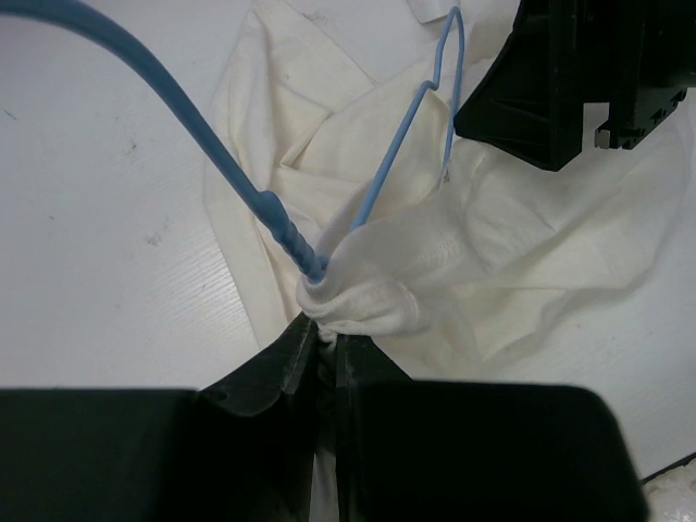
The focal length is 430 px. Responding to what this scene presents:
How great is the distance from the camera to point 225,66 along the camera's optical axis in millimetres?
375

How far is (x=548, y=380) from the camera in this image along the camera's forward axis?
302mm

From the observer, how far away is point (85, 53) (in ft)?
1.301

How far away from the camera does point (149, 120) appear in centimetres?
37.6

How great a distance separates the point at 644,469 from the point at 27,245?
1.689ft

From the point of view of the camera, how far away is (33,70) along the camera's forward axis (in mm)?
401

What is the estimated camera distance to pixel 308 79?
363 millimetres

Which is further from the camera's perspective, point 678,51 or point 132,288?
point 132,288

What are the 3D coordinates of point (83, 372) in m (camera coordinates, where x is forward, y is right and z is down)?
(0.345, -0.213, 0.086)

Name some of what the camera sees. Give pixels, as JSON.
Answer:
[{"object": "hanger", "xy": [261, 201]}]

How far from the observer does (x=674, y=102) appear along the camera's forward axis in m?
0.187

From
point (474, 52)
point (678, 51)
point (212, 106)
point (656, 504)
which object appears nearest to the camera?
point (678, 51)

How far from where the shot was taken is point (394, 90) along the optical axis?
344 millimetres

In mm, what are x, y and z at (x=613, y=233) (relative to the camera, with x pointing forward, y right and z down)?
(273, 175, -22)

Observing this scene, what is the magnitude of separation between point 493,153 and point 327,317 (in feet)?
0.628

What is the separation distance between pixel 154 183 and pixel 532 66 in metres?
0.304

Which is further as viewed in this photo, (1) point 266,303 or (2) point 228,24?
(2) point 228,24

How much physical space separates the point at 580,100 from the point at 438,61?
0.186 metres
